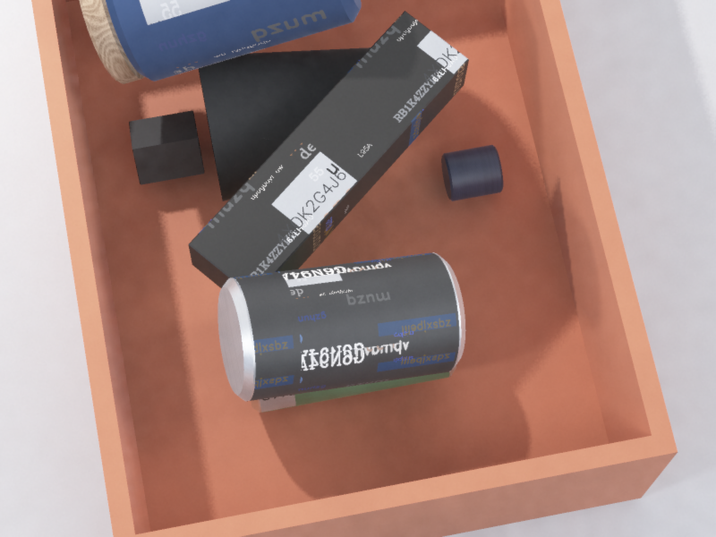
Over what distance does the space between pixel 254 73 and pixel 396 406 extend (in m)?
0.216

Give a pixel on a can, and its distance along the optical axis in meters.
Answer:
(340,326), 0.917 meters

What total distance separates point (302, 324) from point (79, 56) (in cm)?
31.6

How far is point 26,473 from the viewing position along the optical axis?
1.049 m

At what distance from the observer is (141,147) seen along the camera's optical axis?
1073mm

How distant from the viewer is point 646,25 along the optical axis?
3.773 ft

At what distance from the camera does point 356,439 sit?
105.4 centimetres

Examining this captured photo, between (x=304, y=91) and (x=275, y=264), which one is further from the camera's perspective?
(x=304, y=91)

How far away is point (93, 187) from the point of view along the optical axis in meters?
1.085

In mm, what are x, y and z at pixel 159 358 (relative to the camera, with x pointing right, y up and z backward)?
(-120, -55, -1070)

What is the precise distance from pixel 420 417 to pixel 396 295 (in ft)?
0.498

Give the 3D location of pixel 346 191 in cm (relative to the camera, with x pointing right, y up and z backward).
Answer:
(-0.6, 4.3, -98.5)

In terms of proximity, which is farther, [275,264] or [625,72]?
[625,72]

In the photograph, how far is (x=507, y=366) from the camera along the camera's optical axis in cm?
107.0

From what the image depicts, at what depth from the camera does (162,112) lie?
3.684ft

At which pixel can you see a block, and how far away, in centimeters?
(166, 147), 107.6 centimeters

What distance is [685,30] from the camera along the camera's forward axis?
1149 millimetres

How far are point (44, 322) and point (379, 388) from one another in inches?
8.41

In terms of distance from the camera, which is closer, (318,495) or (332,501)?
(332,501)
